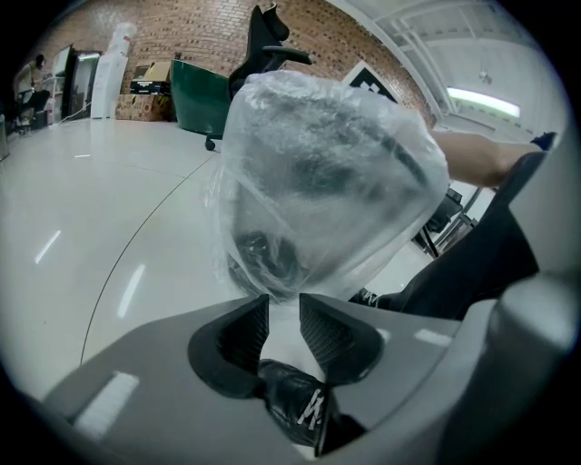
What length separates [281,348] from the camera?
0.18 metres

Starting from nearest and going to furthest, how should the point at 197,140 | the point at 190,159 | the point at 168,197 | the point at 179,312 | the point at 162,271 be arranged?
the point at 179,312 < the point at 162,271 < the point at 168,197 < the point at 190,159 < the point at 197,140

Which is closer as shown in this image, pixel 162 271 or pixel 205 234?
pixel 162 271

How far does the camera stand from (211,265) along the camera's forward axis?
240mm

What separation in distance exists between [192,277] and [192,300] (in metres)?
0.04

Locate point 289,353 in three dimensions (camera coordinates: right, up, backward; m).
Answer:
(0.004, -0.201, -0.180)

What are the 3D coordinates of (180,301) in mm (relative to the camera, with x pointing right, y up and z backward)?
(-166, -109, -168)

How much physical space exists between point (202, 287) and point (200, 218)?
0.19 metres

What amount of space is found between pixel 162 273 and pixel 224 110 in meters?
1.38

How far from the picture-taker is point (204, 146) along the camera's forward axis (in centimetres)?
76.2

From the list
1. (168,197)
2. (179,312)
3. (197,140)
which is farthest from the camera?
(197,140)

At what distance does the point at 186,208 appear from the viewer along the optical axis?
31.6 centimetres

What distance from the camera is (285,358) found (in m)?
0.17

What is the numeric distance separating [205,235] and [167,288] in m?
0.14

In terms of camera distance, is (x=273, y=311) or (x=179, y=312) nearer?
(x=179, y=312)

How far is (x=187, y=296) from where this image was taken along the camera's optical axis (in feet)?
0.59

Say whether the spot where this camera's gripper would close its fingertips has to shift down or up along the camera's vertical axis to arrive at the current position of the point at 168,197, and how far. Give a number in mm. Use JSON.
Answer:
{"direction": "up", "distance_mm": 149}

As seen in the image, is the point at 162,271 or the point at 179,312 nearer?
the point at 179,312

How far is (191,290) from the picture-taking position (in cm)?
18.9

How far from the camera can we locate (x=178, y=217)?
0.28 metres

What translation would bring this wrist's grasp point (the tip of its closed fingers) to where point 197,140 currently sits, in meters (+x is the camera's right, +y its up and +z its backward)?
(-0.690, 0.749, -0.713)

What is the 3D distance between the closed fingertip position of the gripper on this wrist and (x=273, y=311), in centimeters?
15.5

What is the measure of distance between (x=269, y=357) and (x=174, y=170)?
0.64 meters

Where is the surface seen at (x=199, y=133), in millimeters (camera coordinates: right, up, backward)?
(-837, 940, -1011)

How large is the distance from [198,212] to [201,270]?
175mm

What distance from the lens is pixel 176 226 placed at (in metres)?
0.26
